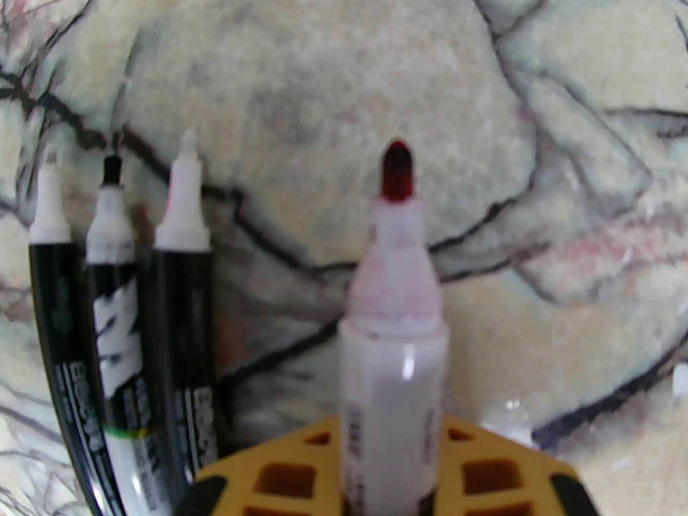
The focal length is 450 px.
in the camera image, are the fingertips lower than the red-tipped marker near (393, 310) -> yes
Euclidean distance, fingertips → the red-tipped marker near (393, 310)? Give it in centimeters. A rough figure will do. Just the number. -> 5
